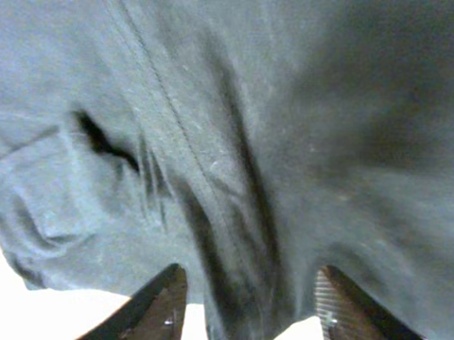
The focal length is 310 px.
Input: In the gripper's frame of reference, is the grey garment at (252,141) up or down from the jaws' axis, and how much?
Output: Up 0.9 inches
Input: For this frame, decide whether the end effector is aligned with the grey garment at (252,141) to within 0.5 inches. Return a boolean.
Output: False
